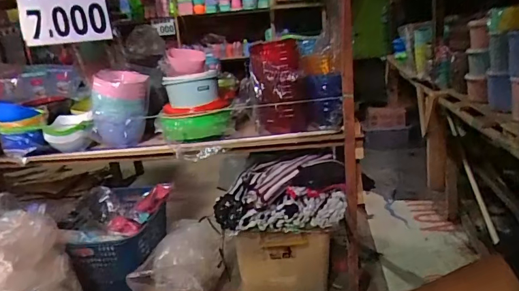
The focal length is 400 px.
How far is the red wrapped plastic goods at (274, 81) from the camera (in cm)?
132.5
